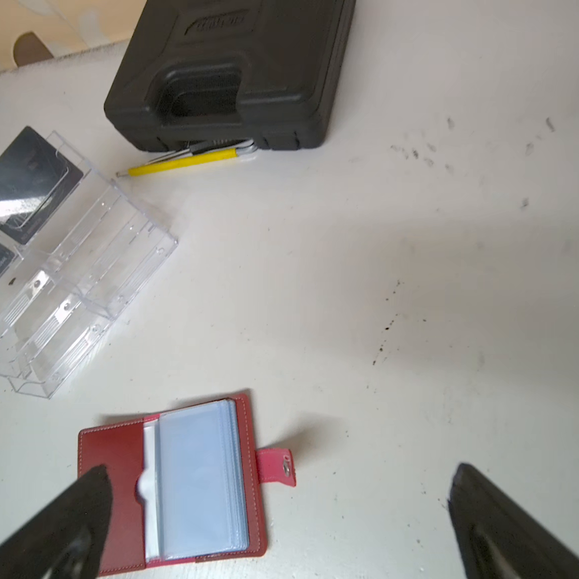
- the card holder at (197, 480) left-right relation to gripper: Left.
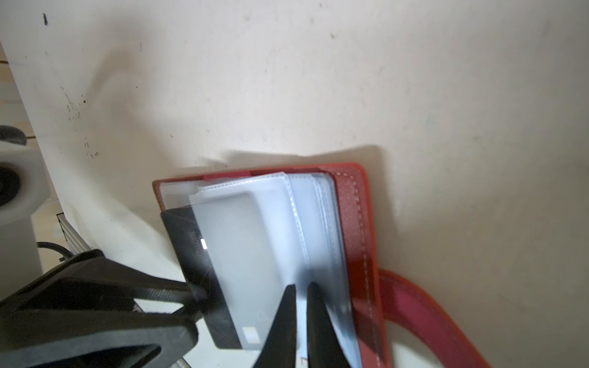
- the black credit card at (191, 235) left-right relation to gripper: Left.
